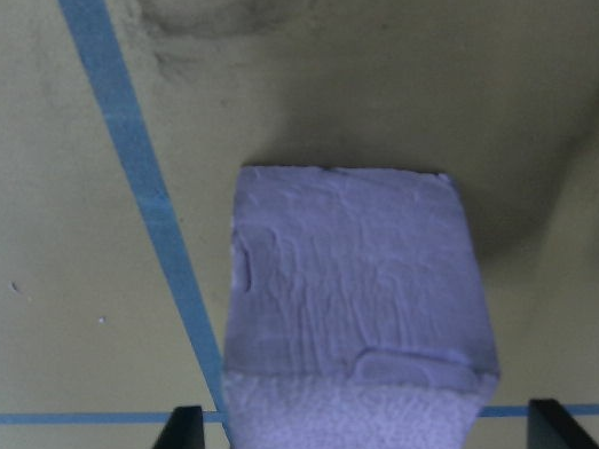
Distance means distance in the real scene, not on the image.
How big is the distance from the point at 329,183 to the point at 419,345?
0.051 meters

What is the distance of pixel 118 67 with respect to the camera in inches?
4.96

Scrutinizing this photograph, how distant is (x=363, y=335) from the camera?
107 mm

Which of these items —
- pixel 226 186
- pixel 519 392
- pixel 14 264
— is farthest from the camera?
pixel 519 392

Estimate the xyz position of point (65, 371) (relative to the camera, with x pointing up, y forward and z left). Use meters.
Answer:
(-0.061, 0.226, 0.097)

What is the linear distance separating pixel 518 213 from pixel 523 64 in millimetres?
49

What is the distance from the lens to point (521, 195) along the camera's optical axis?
148 millimetres

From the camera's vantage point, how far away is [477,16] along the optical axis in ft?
0.371

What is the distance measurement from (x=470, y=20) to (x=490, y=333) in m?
0.068

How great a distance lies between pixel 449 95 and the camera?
0.417ft

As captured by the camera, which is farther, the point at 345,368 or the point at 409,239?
the point at 409,239

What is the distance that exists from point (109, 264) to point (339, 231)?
0.289 feet

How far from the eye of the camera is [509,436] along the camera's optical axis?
0.257 meters

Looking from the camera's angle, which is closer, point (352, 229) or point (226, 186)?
point (352, 229)

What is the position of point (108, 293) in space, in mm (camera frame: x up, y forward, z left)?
(-24, 187, 66)

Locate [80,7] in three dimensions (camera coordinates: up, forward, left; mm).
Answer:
(47, 116, 47)

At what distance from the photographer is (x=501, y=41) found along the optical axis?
0.117m

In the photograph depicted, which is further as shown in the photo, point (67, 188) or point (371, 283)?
point (67, 188)

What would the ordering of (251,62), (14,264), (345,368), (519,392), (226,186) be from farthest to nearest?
(519,392) > (14,264) > (226,186) > (251,62) > (345,368)

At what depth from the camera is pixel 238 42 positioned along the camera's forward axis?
0.395ft

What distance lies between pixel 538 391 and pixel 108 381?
185 millimetres

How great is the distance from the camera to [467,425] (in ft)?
0.364

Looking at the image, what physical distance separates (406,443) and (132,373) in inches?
5.60
